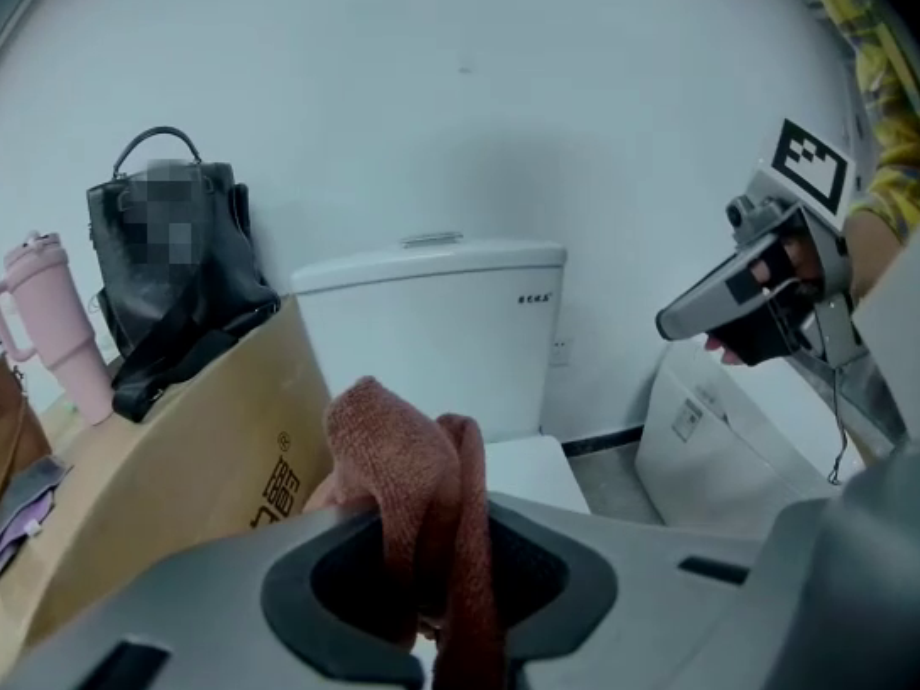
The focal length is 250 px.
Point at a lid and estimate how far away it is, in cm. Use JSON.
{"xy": [423, 256], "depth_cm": 27.7}
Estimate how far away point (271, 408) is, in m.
0.365
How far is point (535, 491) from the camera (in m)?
0.322
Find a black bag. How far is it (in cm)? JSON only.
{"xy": [208, 301], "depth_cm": 27.7}
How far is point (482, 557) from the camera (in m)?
0.068
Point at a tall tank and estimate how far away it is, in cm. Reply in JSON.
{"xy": [454, 322], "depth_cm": 31.9}
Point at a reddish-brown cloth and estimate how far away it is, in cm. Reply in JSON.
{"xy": [423, 470], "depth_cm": 8.2}
